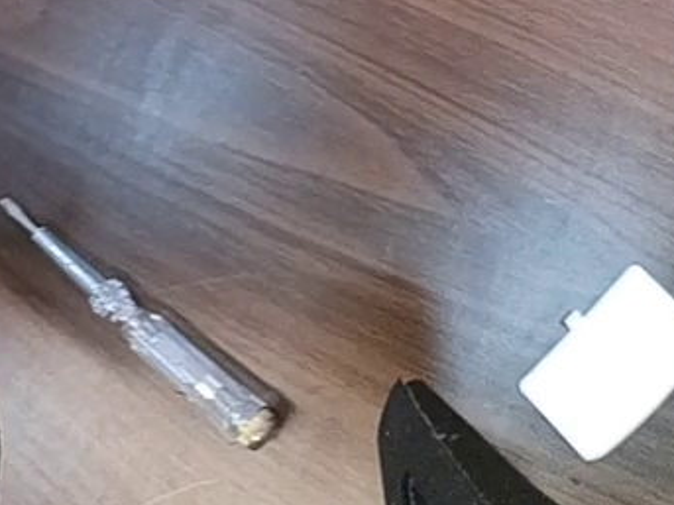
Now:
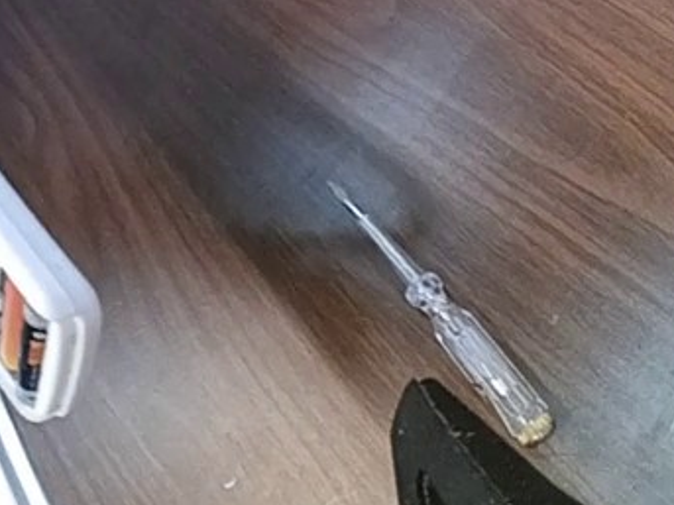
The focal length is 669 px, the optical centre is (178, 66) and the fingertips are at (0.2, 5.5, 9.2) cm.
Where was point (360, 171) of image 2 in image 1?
[31, 182]
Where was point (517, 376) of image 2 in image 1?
[221, 377]
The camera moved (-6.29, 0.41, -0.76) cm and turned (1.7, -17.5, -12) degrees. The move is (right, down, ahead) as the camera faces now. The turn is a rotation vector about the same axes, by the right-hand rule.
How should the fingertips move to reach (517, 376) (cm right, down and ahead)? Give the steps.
In image 1: (221, 377)
Lens distortion: too large to triangulate
Depth ≈ 18.3 cm
Right of the camera ≈ 11.1 cm
Down from the camera ≈ 10.2 cm
Offset = (right, down, depth) − fingertips = (11.1, 10.2, 18.3) − (0.2, 5.5, 9.2) = (10.9, 4.7, 9.1) cm
Would closing now pinch that exact spot? no
